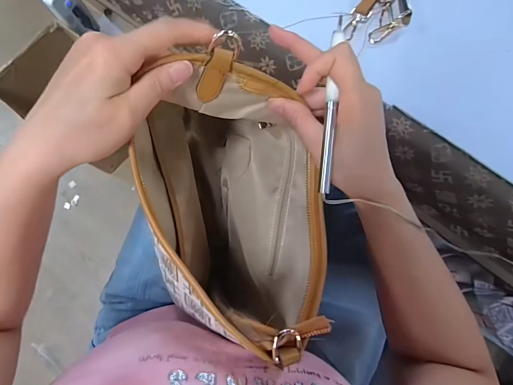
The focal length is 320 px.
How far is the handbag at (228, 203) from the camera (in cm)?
31.4
